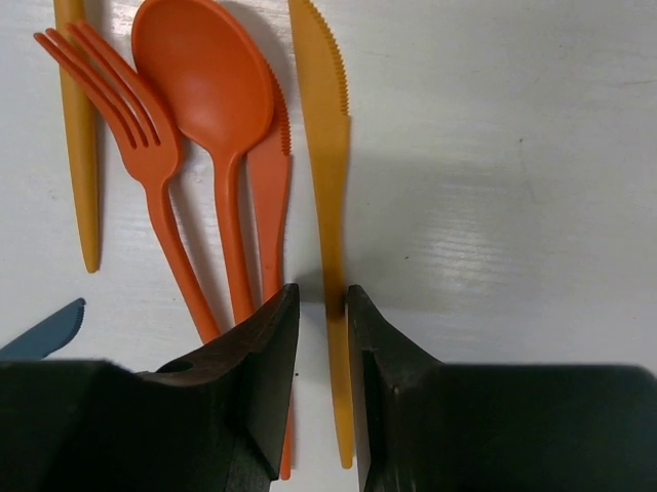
The picture puts the spot at (580, 476) at a depth of 1.1 inches.
The 3D distance between the spot at (255, 32) and the spot at (529, 60) comes to 3.1 inches.
From where the picture was taken, the spot at (235, 397) is about 2.6 inches away.
Between the spot at (18, 159) and the spot at (235, 397), the distance is 5.0 inches.
Along the camera's viewing axis, the spot at (255, 32) is 4.5 inches out.
